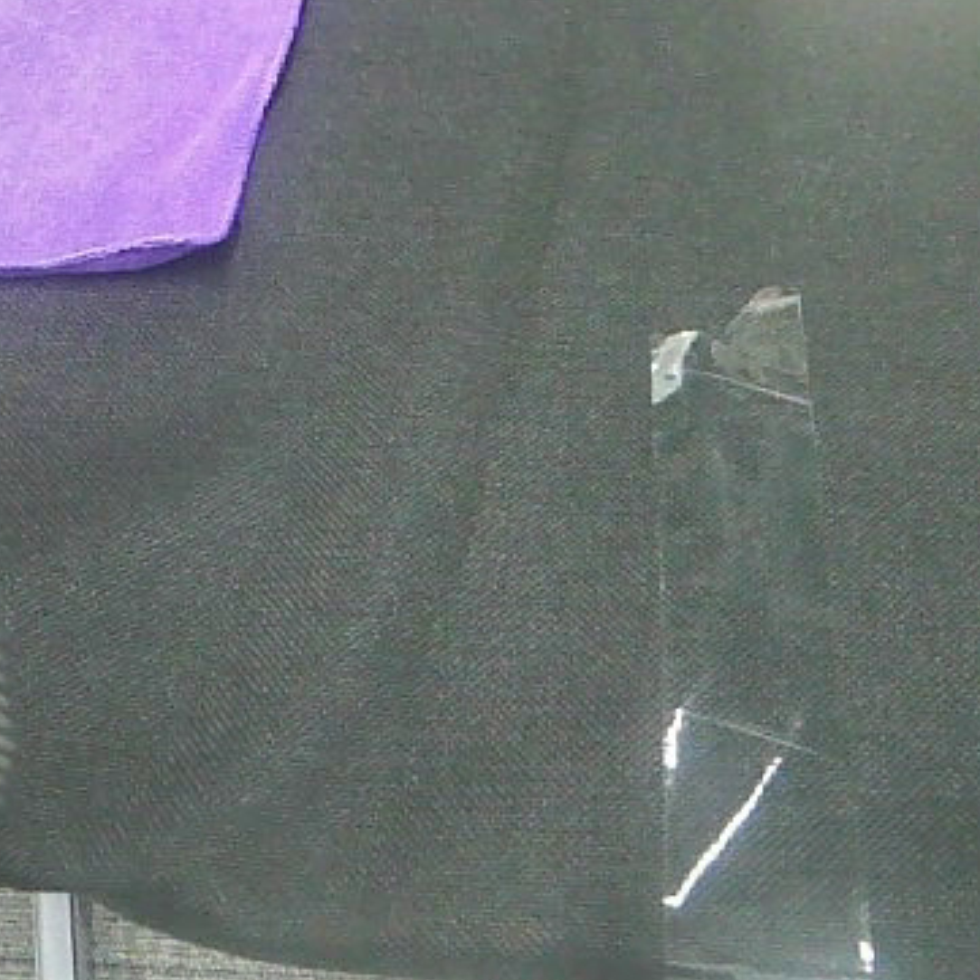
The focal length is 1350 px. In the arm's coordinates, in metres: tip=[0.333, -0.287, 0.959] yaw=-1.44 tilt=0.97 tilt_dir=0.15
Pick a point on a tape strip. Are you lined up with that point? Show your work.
Tape strip: at (747, 617)
Spot straight below the gripper: below the image
Gap right in the image ≈ 0.063 m
Gap up in the image ≈ 0.090 m
Image right, in the arm's axes = (cos(yaw), sin(yaw)) = (cos(-1.44), sin(-1.44)) = (0.130, -0.991)
Image up, in the arm's axes = (-sin(yaw), cos(yaw)) = (0.991, 0.130)
Move = gap right * image right + gap up * image up = 0.063 * (0.130, -0.991) + 0.090 * (0.991, 0.130) = (0.097, -0.051) m
Target = tip + move = (0.333, -0.287) + (0.097, -0.051) = (0.430, -0.338) m
Distance to move = sqrt(0.097^2 + (-0.051)^2) = 0.110 m
Lined up (within 0.02 m)? 0.110 >= 0.02, so no
